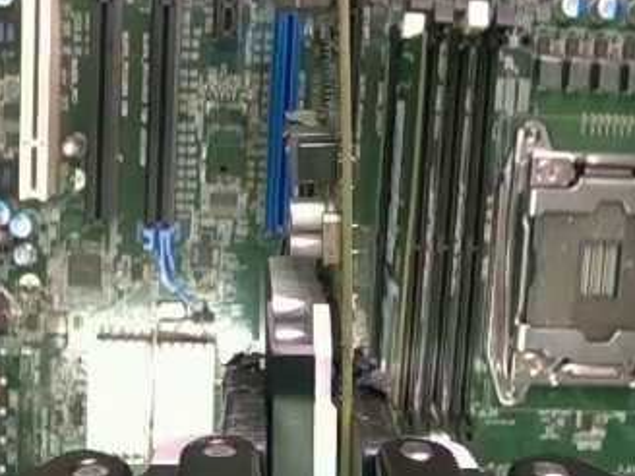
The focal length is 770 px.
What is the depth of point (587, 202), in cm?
26.4
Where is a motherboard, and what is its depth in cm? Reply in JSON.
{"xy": [618, 41], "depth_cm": 26.3}
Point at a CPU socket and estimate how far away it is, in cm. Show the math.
Location: (601, 233)
Endpoints: (589, 383), (603, 155)
Apparent span = sqrt((603 - 589)^2 + (383 - 155)^2) = 228 px
Physical span: about 8.2 cm
Depth = focal length * physical span / apparent span = 770 * 8.2 / 228 = 27.7 cm
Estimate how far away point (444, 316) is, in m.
0.269
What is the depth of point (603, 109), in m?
0.265
